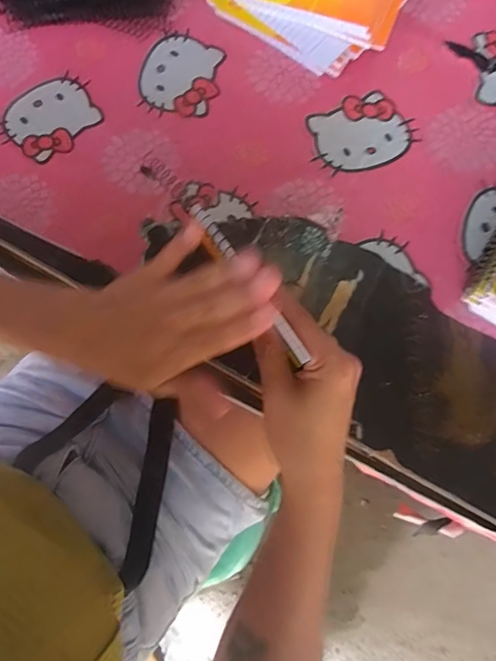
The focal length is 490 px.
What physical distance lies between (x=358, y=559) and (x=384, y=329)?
983mm

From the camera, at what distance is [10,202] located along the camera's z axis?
407 mm

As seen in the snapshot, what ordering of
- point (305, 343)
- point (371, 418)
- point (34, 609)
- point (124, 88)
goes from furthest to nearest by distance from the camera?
point (124, 88)
point (371, 418)
point (305, 343)
point (34, 609)

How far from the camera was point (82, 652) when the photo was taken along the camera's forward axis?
0.780 feet

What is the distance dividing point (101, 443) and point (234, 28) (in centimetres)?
42.7

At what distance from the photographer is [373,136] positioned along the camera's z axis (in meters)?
0.431

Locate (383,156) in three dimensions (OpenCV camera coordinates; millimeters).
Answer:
(117, -153, 428)

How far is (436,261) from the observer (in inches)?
16.29

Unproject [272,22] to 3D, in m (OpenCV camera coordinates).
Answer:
(0.021, -0.266, 0.408)

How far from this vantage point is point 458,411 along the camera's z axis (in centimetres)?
39.4

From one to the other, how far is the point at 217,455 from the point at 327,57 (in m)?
0.380

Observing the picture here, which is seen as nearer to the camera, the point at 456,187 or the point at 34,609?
the point at 34,609

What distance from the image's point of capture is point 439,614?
1173mm

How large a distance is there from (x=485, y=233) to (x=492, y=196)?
0.035m

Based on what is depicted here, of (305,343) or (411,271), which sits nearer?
(305,343)

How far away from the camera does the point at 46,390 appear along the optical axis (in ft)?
1.714

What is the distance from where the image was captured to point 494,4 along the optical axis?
0.463 m

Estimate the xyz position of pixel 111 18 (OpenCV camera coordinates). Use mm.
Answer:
(-129, -294, 435)

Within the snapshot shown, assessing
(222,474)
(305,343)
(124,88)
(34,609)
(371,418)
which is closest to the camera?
(34,609)

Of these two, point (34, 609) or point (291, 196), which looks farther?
point (291, 196)

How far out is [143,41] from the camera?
43.7 centimetres

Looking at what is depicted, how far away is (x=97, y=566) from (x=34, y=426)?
183mm

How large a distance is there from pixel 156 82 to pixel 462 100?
27.8 cm
